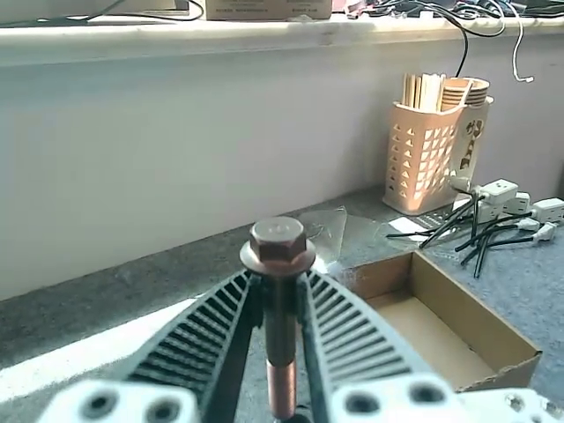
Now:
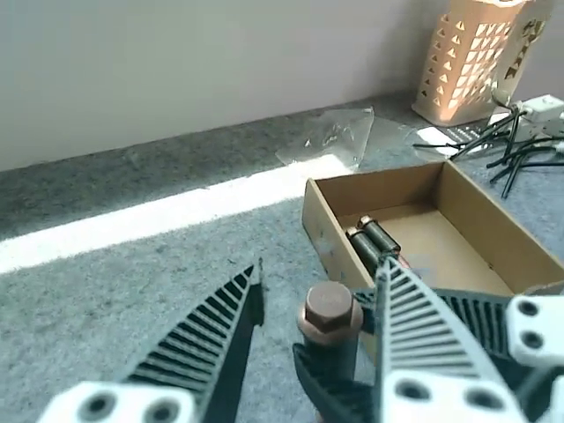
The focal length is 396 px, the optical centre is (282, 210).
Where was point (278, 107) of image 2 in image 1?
[260, 213]
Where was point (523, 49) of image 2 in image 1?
[471, 143]
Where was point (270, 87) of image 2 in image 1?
[250, 197]
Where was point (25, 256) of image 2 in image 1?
[22, 384]
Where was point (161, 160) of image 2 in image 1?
[152, 275]
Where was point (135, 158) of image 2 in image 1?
[127, 275]
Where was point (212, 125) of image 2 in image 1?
[200, 236]
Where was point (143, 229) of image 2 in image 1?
[135, 345]
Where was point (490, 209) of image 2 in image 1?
[459, 293]
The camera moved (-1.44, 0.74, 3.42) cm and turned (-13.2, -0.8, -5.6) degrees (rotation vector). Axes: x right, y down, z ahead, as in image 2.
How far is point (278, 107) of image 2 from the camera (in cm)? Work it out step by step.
Same point in image 1: (260, 213)
Lens distortion: small
With the camera's turn undone = (260, 213) rotated by (13.2, 0.8, 5.6) degrees = (269, 118)
Disparity in y = 118 - 107 = 11 px
Pixels from centre = 118 - 210 = -92 px
Depth = (focal length * move down - pixels from centre * move ahead) / disparity = (396 * 0.74 - (-92) * 3.42) / 11 = (293.04 - (-314.64)) / 11 = 607.68 / 11 = 55.2 cm
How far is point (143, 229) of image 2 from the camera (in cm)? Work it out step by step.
Same point in image 1: (135, 345)
Lens distortion: small
With the camera's turn undone = (135, 345) rotated by (13.2, 0.8, 5.6) degrees = (140, 235)
Disparity in y = 235 - 229 = 6 px, too small to triangulate
Depth ≈ 36.8 cm
